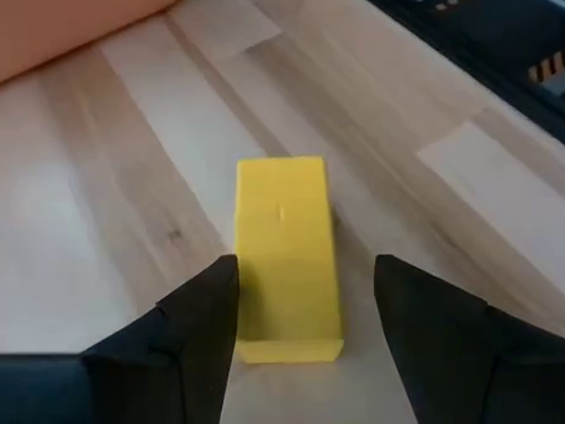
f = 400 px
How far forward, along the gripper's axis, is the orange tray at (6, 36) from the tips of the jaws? 10.5 centimetres
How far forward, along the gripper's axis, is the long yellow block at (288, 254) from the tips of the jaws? 0.8 centimetres
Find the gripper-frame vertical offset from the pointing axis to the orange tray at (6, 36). up: 6.7 centimetres
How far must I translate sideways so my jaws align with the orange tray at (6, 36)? left: 13.4 centimetres
